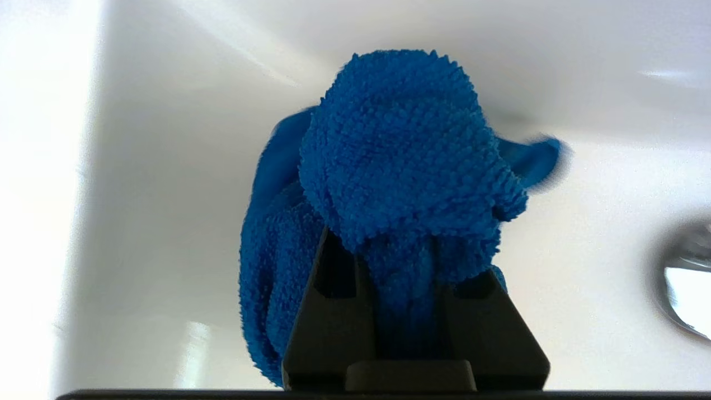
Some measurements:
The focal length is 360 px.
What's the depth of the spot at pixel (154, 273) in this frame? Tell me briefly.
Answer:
Looks like 202 millimetres.
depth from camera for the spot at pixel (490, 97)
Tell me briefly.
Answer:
Roughly 220 millimetres from the viewpoint.
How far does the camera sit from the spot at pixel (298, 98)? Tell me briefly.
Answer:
Close to 213 millimetres.
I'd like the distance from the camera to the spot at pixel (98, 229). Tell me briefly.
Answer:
I'd estimate 210 millimetres.
